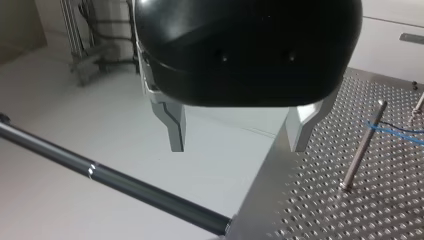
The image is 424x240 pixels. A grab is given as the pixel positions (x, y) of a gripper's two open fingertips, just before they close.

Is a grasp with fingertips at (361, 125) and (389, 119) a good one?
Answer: Yes

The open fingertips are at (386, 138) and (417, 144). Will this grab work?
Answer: No

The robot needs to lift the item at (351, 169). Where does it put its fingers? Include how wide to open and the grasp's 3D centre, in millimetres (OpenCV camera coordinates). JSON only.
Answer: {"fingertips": [[358, 119], [390, 124]], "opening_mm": 39, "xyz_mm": [209, -10, 401]}

